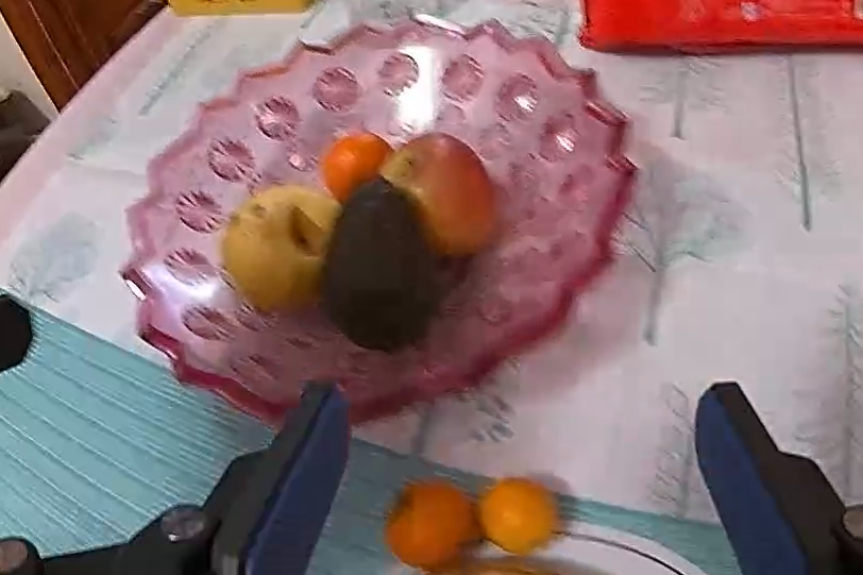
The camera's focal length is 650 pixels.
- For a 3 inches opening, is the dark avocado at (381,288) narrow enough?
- Yes
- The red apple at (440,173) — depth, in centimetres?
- 33.2 centimetres
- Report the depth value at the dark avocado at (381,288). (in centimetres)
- 29.0 centimetres
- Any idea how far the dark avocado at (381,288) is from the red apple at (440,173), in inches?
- 2.9 inches
